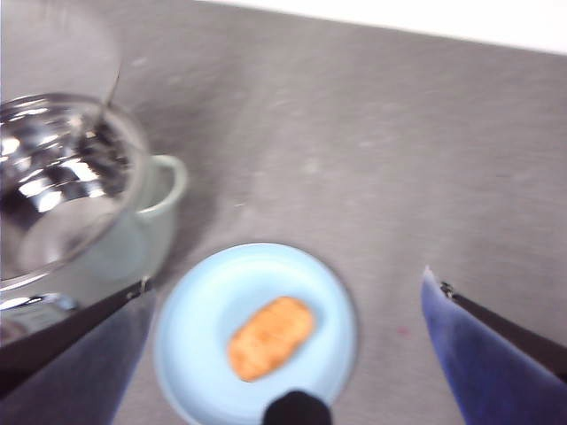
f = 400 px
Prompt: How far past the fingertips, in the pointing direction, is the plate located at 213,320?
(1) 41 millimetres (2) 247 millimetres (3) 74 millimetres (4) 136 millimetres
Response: 2

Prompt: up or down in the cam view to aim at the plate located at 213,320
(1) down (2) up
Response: 1

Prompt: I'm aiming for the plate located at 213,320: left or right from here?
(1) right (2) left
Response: 2

